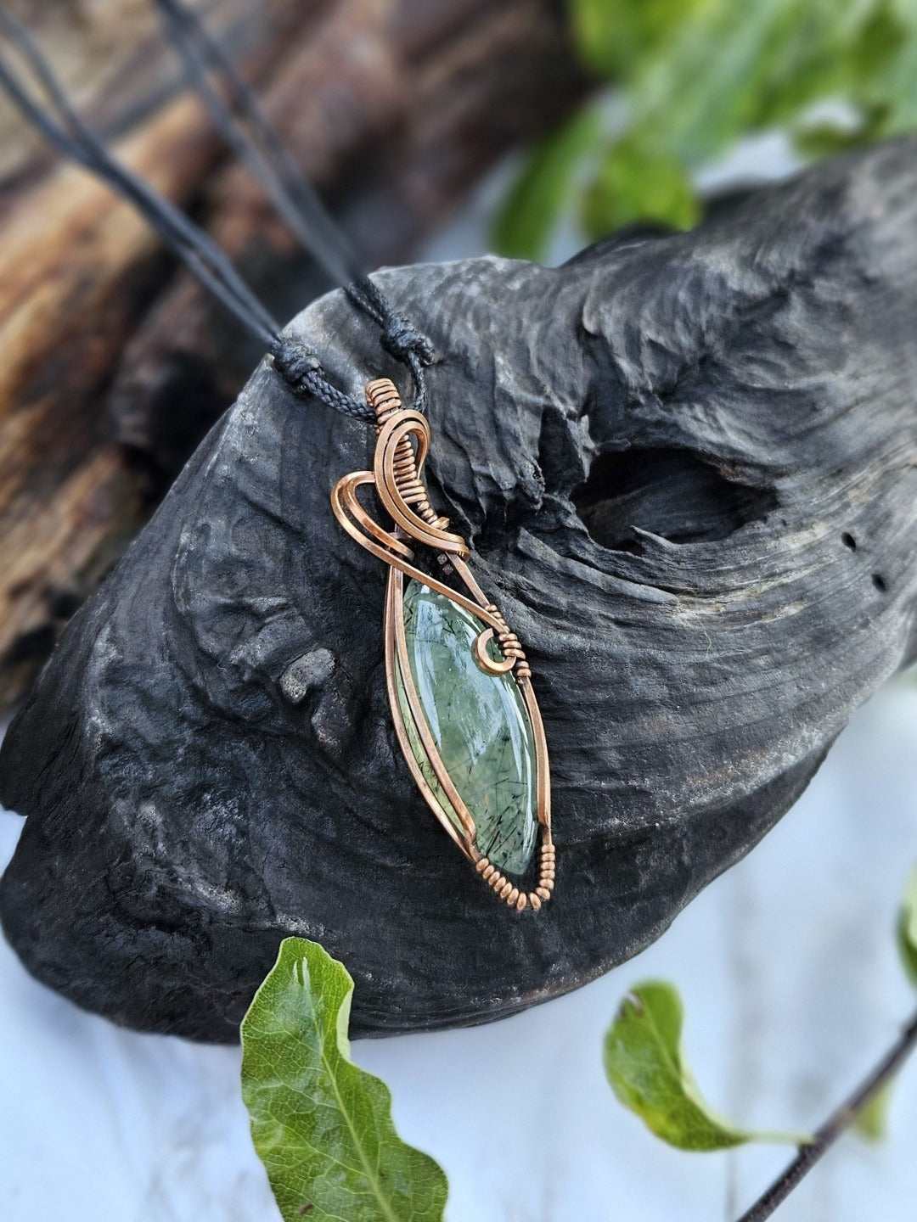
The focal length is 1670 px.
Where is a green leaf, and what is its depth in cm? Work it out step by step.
Pixel: (666, 1073)
Edges: (621, 1002), (717, 1149)
Size in the image = √((717 − 621)² + (1149 − 1002)²) = 176 px
True size ≈ 1.8 cm
Distance = focal length × true size / size in the image = 1670 × 1.8 / 176 = 17.1 cm
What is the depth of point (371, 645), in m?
0.174
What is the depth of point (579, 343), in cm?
18.4
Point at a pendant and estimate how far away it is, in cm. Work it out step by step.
Pixel: (452, 671)
Edges: (368, 385), (526, 905)
Size in the image = √((526 − 368)² + (905 − 385)²) = 543 px
True size ≈ 5.6 cm
Distance = focal length × true size / size in the image = 1670 × 5.6 / 543 = 17.2 cm
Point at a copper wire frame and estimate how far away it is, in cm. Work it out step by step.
Pixel: (452, 550)
Edges: (368, 385), (522, 910)
Size in the image = √((522 − 368)² + (910 − 385)²) = 547 px
True size ≈ 5.6 cm
Distance = focal length × true size / size in the image = 1670 × 5.6 / 547 = 17.1 cm
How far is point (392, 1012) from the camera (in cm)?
17.4
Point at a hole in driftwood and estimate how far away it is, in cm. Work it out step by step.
Pixel: (666, 497)
Edges: (572, 495), (775, 502)
Size in the image = √((775 − 572)² + (502 − 495)²) = 203 px
True size ≈ 2.2 cm
Distance = focal length × true size / size in the image = 1670 × 2.2 / 203 = 18.1 cm
